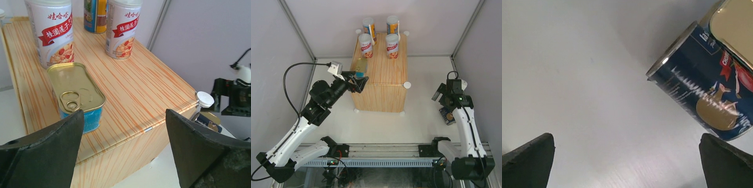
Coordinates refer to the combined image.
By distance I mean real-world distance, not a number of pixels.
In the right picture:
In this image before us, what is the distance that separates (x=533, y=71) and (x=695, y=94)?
0.204 metres

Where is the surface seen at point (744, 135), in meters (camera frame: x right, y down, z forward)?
(0.146, 0.052, 0.301)

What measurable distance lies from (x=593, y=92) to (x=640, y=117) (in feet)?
0.223

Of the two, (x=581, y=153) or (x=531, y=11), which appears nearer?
(x=531, y=11)

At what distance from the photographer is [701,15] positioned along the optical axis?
28.6 centimetres

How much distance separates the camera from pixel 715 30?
0.240m

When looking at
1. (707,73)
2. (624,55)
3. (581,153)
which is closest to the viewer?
(707,73)

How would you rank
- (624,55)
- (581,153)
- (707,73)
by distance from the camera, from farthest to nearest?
(581,153) → (624,55) → (707,73)

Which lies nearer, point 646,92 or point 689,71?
point 689,71

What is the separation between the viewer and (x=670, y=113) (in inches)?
12.05

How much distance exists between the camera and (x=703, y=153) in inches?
5.50

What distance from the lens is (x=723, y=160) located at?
110 millimetres

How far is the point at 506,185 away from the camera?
3.46 inches

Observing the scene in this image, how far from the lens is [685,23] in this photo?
11.39 inches

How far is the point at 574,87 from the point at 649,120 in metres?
0.105

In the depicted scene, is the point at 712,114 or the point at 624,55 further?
the point at 624,55

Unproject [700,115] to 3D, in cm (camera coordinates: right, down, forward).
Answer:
(7.3, 2.1, 24.0)

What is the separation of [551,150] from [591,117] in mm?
175

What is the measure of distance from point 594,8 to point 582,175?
219 mm

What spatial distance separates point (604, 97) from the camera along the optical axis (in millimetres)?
311

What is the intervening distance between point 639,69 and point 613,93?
0.044m

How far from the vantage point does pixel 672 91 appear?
0.798ft

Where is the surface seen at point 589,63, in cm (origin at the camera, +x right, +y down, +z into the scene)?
(-4.8, -3.8, 30.6)
